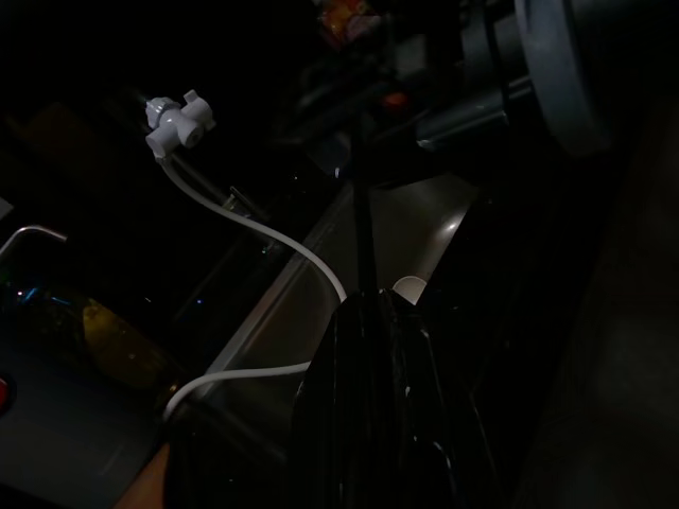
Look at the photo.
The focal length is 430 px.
nearer the camera? the spot at (550, 45) or the spot at (617, 448)
Answer: The spot at (550, 45).
Range to the spot at (264, 312), in inches?
Answer: Approx. 23.7 inches.
Depth comparison between the spot at (332, 432) and the spot at (407, 287): which is farther?
Answer: The spot at (407, 287).
Guess how far the spot at (13, 436) is from the lens. Use inches.
Answer: Approx. 15.0 inches.
